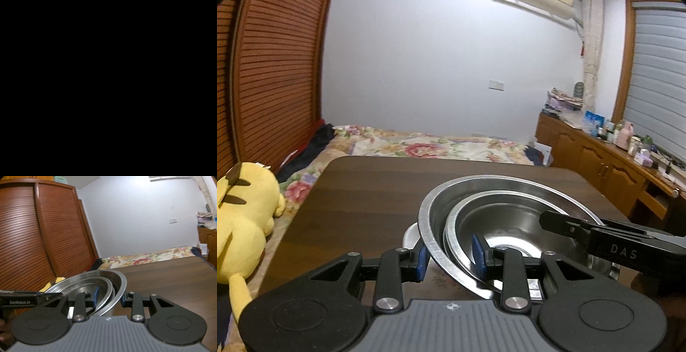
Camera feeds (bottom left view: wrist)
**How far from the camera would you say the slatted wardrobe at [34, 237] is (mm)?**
747 mm

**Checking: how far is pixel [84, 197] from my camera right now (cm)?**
218.8 cm

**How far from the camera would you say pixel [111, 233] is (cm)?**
229.1 cm

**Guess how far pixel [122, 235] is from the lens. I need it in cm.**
221.3 cm

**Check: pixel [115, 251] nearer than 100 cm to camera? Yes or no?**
no

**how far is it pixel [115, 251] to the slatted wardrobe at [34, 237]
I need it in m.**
1.903 m

